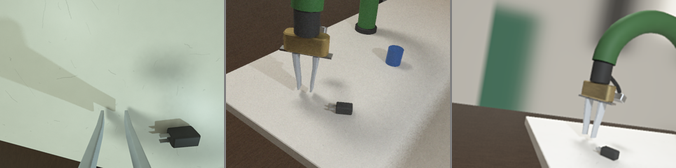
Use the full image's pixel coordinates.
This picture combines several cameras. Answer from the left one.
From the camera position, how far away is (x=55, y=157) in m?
1.556

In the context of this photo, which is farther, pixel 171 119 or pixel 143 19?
pixel 171 119

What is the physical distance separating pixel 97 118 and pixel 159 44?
0.143 meters

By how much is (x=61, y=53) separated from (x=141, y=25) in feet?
0.333

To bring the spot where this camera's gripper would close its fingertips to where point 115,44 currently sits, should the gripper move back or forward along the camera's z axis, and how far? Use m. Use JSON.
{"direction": "back", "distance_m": 0.026}

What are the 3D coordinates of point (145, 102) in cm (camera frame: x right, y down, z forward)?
(5.3, 3.0, 14.8)

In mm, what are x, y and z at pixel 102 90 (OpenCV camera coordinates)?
(-13, 10, 141)

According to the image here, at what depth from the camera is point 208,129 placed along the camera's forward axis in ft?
0.552

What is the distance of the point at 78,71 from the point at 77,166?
7.176 feet

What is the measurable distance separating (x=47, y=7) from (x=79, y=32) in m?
0.039

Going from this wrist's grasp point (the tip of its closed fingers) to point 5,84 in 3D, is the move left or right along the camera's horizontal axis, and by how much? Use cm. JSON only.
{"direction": "left", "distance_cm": 15.9}

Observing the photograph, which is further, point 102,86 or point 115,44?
point 102,86

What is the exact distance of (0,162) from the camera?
5.400 feet

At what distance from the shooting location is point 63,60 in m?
0.124

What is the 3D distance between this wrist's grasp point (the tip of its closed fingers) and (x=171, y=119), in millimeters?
99

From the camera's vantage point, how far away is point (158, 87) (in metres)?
0.138

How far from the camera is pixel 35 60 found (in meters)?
0.125

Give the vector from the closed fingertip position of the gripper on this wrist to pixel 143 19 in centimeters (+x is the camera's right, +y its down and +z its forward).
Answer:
(3.1, -12.0, -3.7)

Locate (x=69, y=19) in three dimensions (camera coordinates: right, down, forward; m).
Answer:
(-0.048, -0.072, 0.106)

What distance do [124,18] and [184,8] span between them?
0.208 feet

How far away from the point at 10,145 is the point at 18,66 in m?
2.198

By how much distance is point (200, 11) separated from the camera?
0.102 metres

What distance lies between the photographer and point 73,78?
0.134 metres

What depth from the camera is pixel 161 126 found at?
0.547 ft
